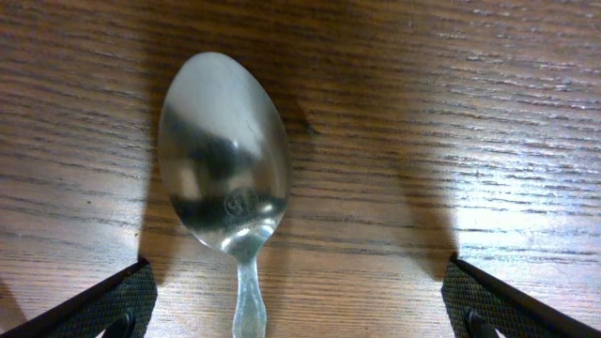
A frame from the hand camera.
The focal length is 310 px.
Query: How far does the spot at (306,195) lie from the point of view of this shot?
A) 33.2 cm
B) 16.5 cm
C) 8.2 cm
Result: C
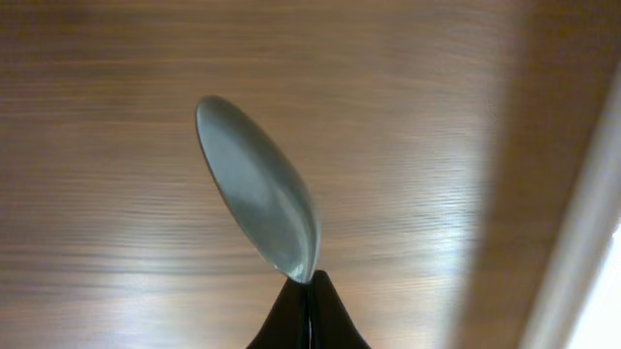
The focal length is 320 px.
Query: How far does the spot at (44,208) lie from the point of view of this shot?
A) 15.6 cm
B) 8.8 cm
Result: A
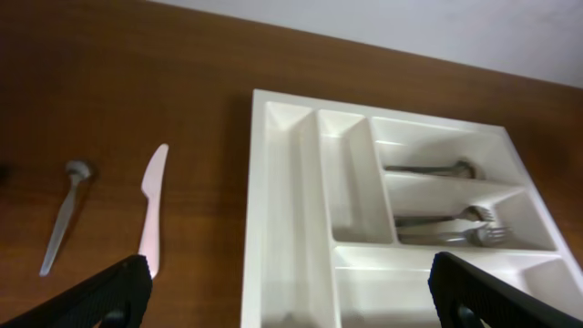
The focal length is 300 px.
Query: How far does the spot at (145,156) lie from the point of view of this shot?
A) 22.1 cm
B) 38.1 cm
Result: B
